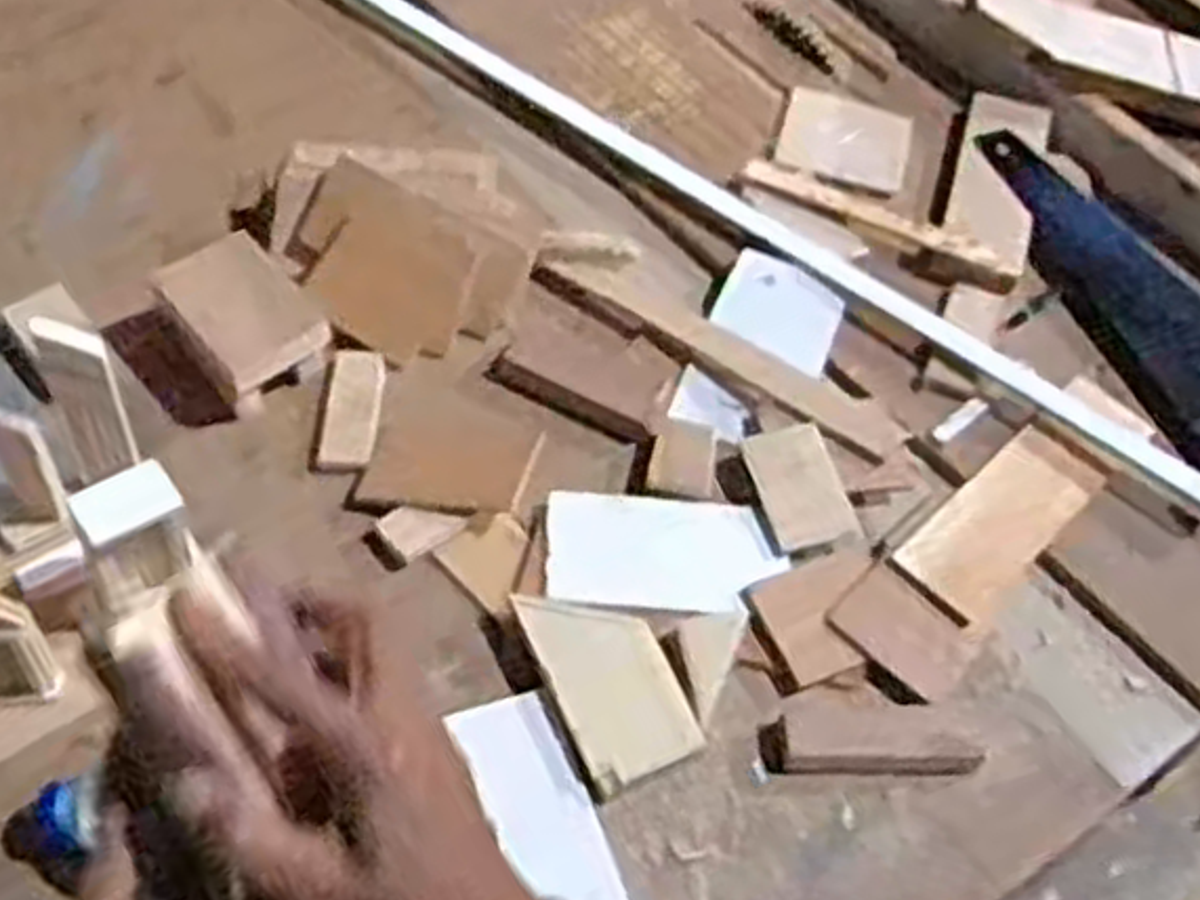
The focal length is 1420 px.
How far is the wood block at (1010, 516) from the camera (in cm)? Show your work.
Edge pixels: (1064, 446), (931, 599)
Physical size: about 10.9 cm
Size in the image = sqrt((1064 - 931)^2 + (599 - 446)^2) = 203 px
Depth = focal length * physical size / size in the image = 1420 * 10.9 / 203 = 76.2 cm
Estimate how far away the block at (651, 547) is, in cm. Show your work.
Edge pixels: (545, 547), (787, 564)
Physical size: about 12.6 cm
Size in the image = sqrt((787 - 545)^2 + (564 - 547)^2) = 243 px
Depth = focal length * physical size / size in the image = 1420 * 12.6 / 243 = 73.6 cm
